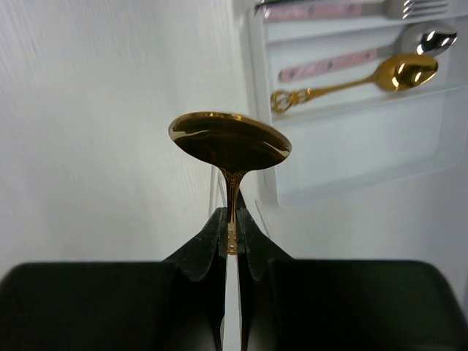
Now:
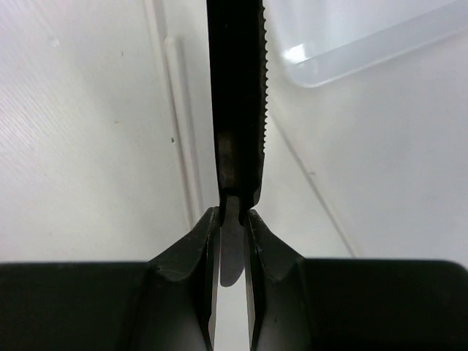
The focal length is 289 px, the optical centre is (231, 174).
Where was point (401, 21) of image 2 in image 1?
[324, 183]
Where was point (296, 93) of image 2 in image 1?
[276, 208]
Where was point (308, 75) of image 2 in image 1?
[283, 201]
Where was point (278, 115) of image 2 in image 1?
[265, 218]
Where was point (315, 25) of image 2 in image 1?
[288, 180]
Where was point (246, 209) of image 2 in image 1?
on the gripper
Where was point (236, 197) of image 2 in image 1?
moved
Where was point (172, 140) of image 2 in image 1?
hidden
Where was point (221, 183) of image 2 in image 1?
moved
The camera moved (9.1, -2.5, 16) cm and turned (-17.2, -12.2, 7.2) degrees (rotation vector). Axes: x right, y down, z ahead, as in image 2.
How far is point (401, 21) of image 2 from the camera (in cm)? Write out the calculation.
Same point in image 1: (324, 183)
Lens distortion: small
Without the rotation = (324, 183) rotated by (17.2, 12.2, -7.2) degrees = (399, 72)
Parallax in y = 72 - 21 = 51 px
Pixels from centre = 72 - 174 = -102 px
Depth = (focal length * move down - pixels from centre * move ahead) / parallax = (289 * (-2.5) - (-102) * 16) / 51 = (-722.5 - (-1632)) / 51 = 909.5 / 51 = 17.8 cm
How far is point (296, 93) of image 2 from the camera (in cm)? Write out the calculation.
Same point in image 1: (276, 208)
Lens distortion: small
Without the rotation = (276, 208) rotated by (17.2, 12.2, -7.2) degrees = (342, 109)
Parallax in x = 342 - 296 = 46 px
Pixels from centre = 342 - 231 = 111 px
Depth = (focal length * move right - pixels from centre * move ahead) / parallax = (289 * 9.1 - 111 * 16) / 46 = (2629.9 - 1776) / 46 = 853.9 / 46 = 18.6 cm
